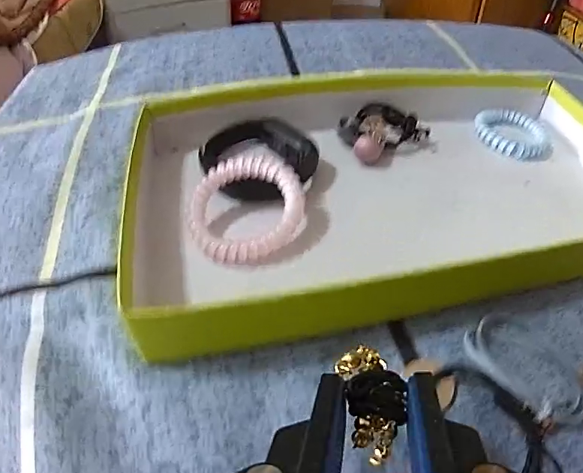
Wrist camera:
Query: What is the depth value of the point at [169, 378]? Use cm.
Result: It's about 16.7 cm away.
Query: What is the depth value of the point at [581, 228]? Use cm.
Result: It's about 21.8 cm away.
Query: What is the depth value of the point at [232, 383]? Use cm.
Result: It's about 16.6 cm away.
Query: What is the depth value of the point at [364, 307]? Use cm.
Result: It's about 16.9 cm away.
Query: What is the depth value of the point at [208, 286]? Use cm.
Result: It's about 19.8 cm away.
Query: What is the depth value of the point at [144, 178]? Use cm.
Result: It's about 23.1 cm away.
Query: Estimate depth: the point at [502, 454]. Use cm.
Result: It's about 13.9 cm away.
